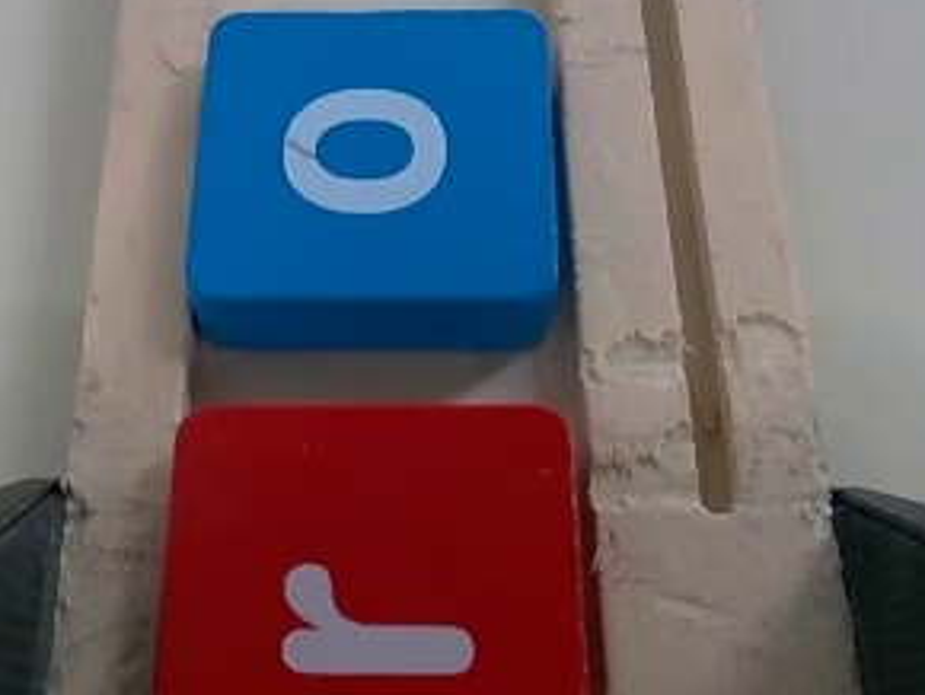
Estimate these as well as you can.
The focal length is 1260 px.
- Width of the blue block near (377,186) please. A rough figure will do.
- 3 centimetres
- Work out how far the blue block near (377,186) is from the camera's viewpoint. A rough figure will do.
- 10 centimetres
